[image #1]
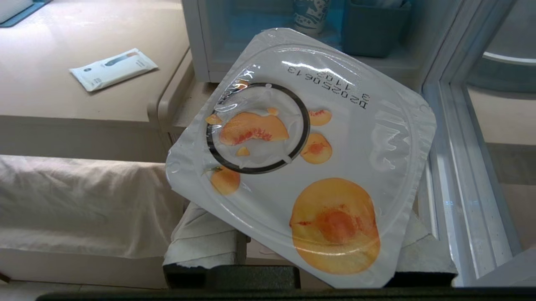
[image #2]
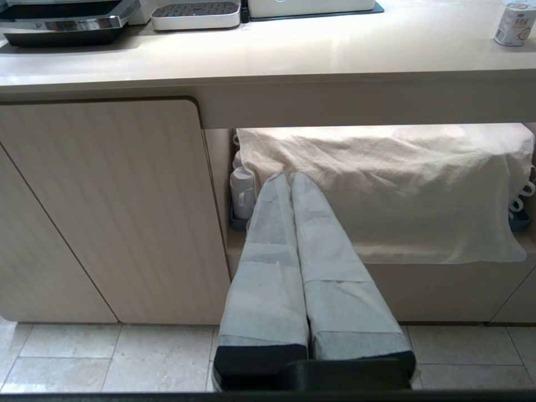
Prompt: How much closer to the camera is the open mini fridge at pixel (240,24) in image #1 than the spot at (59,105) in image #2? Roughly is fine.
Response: 15cm

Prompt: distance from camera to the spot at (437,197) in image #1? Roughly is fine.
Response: 24cm

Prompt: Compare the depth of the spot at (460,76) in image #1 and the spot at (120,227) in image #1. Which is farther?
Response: The spot at (120,227) in image #1

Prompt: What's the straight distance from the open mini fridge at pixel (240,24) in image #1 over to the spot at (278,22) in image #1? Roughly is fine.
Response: 7cm

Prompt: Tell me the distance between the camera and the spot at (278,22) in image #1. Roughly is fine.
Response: 51cm

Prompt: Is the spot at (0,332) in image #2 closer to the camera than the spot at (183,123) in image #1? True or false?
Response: False

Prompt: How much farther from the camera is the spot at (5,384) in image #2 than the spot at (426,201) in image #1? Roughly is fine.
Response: 87cm

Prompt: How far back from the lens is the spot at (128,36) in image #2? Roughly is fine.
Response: 77cm

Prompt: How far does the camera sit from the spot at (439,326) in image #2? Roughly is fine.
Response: 123cm

